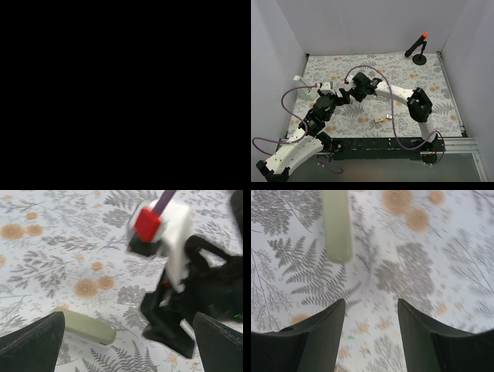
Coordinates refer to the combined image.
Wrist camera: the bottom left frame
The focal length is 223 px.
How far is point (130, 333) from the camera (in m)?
0.390
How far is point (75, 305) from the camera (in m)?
0.388
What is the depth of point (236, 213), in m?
0.136
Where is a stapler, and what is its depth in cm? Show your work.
Location: (86, 325)
Endpoints: (79, 336), (86, 315)
Size in the image = sqrt((86 - 79)^2 + (336 - 315)^2) = 22 px
Real size: about 3.3 cm
Distance from the camera = focal length * real size / size in the image = 223 * 3.3 / 22 = 33.4 cm
